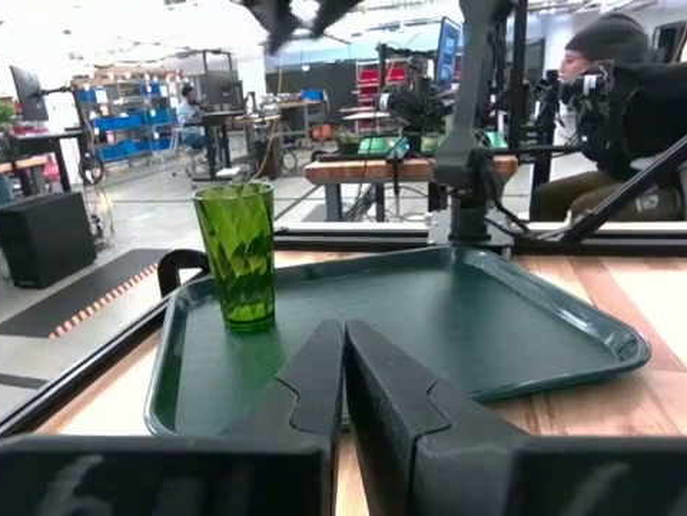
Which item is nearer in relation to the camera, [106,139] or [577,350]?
[577,350]

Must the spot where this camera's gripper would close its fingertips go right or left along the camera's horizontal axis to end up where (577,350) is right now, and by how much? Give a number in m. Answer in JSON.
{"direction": "right", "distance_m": 0.222}

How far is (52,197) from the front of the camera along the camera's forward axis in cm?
325.4

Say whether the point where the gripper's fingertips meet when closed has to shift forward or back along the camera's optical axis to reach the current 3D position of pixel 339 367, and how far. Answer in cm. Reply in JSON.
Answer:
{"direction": "back", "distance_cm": 3.1}

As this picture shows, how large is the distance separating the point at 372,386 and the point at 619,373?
39.6 cm

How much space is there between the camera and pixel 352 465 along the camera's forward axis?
0.332m

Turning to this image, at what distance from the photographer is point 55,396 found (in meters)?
0.403

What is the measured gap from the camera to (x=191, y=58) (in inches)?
212.71

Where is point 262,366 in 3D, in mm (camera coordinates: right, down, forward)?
(-82, 108, 459)

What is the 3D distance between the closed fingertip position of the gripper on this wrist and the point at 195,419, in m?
0.324

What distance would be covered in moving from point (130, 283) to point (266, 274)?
2970 mm

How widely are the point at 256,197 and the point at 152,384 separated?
219mm

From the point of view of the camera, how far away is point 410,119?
6.363 ft

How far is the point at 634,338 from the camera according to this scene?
1.430 ft

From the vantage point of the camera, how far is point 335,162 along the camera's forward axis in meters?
1.912

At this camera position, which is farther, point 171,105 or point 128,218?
point 171,105

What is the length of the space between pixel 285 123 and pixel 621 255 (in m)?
5.321

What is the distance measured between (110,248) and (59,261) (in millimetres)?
664

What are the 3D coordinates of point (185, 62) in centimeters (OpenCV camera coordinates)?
(-190.0, -234.5, 541.1)

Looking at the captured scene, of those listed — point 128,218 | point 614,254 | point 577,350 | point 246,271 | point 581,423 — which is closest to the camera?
point 581,423

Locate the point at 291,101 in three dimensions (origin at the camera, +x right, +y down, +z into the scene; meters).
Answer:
(-0.631, -1.866, 5.497)

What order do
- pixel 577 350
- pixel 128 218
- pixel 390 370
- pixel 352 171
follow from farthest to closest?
1. pixel 128 218
2. pixel 352 171
3. pixel 577 350
4. pixel 390 370

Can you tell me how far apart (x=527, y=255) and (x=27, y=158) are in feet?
12.605

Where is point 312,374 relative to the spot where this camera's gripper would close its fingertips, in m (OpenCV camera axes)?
(-0.006, -0.001, -0.034)

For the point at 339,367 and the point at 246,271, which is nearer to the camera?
the point at 339,367

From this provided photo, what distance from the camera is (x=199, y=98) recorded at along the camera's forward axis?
5497 millimetres

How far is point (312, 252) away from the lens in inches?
31.22
